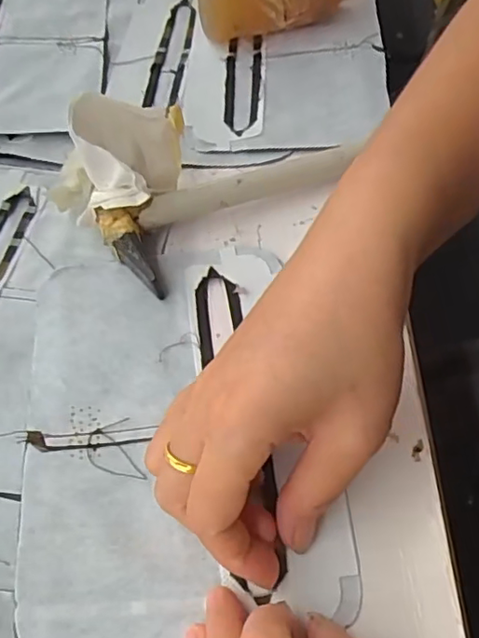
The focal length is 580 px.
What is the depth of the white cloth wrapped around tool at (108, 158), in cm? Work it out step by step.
Edge pixels: (52, 186), (177, 186)
True size across the line of sight ≈ 6.7 cm
Size in the image = 177 − 52 = 125 px
Distance = focal length × true size / size in the image = 580 × 6.7 / 125 = 31.1 cm
